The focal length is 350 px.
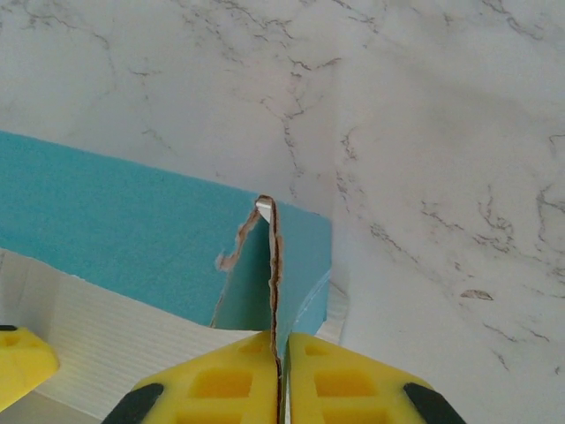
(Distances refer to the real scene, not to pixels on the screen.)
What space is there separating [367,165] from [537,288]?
10.3 cm

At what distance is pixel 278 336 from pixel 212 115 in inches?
6.62

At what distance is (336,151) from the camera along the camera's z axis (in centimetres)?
19.6

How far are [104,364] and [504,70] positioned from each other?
29.1 centimetres

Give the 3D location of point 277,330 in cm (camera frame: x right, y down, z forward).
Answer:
(-0.1, 2.6, 7.9)

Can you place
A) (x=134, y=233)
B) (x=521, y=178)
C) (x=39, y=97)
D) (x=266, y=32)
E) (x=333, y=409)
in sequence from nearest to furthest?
(x=333, y=409) → (x=134, y=233) → (x=521, y=178) → (x=266, y=32) → (x=39, y=97)

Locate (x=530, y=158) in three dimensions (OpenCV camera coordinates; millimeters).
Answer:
(125, -28, 174)

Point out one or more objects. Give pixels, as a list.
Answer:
- turquoise wall (116,208)

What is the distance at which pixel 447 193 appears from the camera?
0.596 feet

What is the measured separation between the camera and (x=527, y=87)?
175mm

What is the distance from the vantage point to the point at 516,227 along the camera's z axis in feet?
0.569

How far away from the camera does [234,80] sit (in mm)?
213

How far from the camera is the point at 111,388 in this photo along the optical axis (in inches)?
8.69

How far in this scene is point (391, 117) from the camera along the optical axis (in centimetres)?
19.0

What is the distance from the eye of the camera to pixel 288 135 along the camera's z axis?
8.01 inches

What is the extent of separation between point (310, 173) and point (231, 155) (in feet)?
0.163

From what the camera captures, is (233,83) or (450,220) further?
(233,83)

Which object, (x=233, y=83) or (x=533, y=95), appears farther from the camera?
(x=233, y=83)
